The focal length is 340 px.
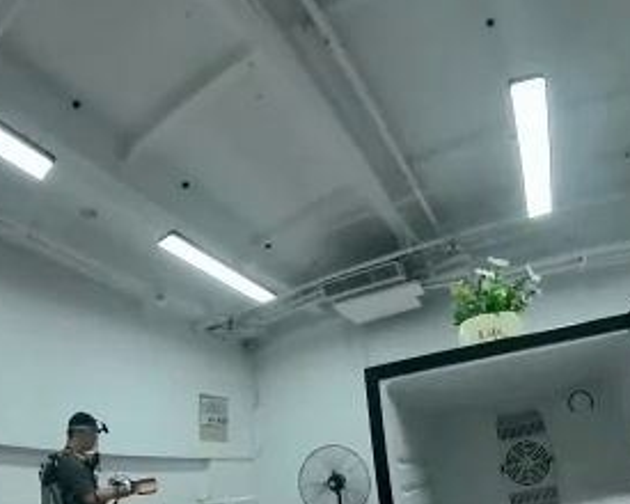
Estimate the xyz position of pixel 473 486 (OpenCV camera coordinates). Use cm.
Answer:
(25.5, 40.0, 45.9)

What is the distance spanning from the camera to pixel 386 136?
2.709 m

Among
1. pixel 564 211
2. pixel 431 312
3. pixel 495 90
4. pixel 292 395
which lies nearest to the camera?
pixel 495 90

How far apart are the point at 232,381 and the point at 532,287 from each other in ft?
14.990

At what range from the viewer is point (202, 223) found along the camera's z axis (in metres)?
3.574

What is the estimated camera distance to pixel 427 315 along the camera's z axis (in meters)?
3.734

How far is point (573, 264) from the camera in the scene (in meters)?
2.768

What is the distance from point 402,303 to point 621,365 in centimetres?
340.4

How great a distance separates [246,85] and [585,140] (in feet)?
9.235

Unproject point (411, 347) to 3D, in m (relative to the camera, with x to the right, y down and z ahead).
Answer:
(1.027, 1.018, 3.651)

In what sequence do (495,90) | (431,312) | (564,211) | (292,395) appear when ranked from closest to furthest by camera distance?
(495,90) < (564,211) < (431,312) < (292,395)

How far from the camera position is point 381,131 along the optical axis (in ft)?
8.821

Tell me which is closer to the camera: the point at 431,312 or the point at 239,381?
the point at 431,312

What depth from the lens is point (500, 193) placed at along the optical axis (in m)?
3.212

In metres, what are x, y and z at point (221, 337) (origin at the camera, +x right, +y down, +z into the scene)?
(-1.259, 1.056, 4.679)

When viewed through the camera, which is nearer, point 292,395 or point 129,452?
point 129,452

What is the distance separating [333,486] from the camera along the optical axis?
3.074 m

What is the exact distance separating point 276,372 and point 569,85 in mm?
4495

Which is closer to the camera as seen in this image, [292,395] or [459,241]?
[459,241]

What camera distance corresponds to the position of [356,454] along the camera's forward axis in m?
3.180

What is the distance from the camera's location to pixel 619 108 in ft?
7.726

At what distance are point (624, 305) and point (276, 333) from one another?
14.196 feet

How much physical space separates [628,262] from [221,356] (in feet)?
16.304
